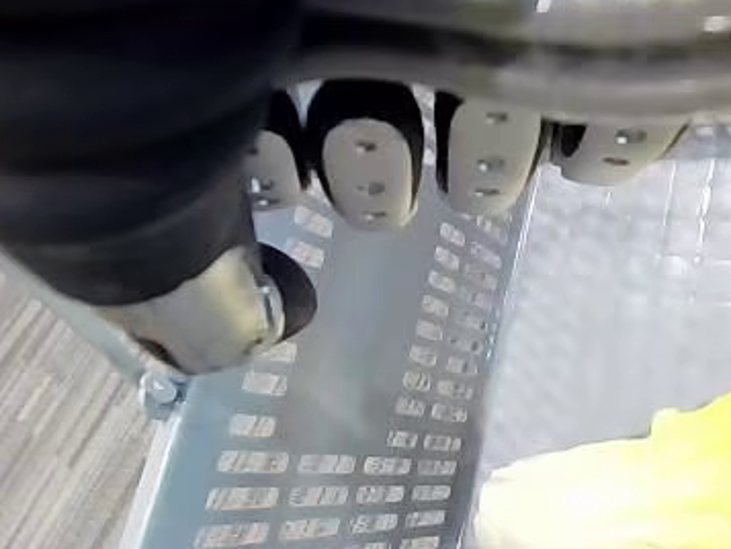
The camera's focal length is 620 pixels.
**What's the distance to pixel column 551, row 427 from the camera position, in centimetres? Just the number.**
31.6

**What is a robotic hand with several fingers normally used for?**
It is used for grasping and handling objects.

**i need the depth for pixel column 703, row 259
I need it in centimetres. Just the number.**
29.2

**How far does the point near column 652, row 5 lie from the point of view of this shot, in centimetres? Just the number.**
5.0

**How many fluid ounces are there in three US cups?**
There are 24 US fluid ounces in three US cups.

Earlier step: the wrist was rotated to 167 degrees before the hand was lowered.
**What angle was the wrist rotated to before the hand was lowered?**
The wrist was rotated to 167 degrees.

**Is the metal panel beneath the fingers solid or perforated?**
Perforated with slots

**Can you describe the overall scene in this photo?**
A black robotic hand with pale fingertips reaches down over a bluish-grey metal surface with rows of slots cut through it. A bright yellow and white object sits at the lower right, and a striped grey-brown surface shows at the lower left.

**Let me check the distance from pixel column 508, row 429 to the point near column 652, row 5. I need it in centimetres. Just the number.**
29.9

